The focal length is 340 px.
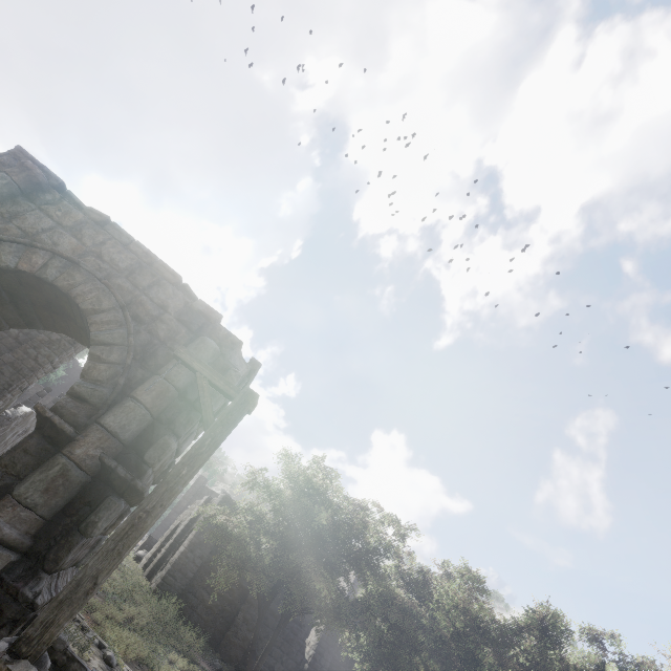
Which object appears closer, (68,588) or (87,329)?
(68,588)

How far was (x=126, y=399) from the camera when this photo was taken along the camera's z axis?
6.22m

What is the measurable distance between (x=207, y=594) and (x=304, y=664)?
24.1 ft

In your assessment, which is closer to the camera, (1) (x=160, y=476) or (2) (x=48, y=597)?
(2) (x=48, y=597)

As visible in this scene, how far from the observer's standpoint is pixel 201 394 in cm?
520

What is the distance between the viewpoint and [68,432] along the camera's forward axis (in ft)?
18.4

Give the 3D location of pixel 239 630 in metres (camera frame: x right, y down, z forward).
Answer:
(-5.31, 16.33, 18.56)

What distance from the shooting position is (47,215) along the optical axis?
748cm

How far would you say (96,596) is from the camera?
1051 centimetres

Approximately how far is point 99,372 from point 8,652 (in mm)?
4186

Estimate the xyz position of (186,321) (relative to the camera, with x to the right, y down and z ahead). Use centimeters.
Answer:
(-342, -32, 768)

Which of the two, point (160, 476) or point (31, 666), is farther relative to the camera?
point (160, 476)

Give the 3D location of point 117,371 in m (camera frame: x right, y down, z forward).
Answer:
(-4.25, 0.71, 6.55)

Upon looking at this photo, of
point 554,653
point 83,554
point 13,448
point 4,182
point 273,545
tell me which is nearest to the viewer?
point 13,448

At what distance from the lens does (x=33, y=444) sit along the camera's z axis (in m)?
5.56

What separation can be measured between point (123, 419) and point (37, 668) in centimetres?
327

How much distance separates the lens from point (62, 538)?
518 cm

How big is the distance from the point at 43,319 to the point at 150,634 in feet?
33.8

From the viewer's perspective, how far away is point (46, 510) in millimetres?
5078

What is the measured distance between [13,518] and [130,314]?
3.92m

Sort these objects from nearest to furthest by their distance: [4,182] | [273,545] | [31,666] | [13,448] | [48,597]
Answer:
[31,666] → [48,597] → [13,448] → [4,182] → [273,545]

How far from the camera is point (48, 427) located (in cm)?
564

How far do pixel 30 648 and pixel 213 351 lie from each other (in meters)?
4.90
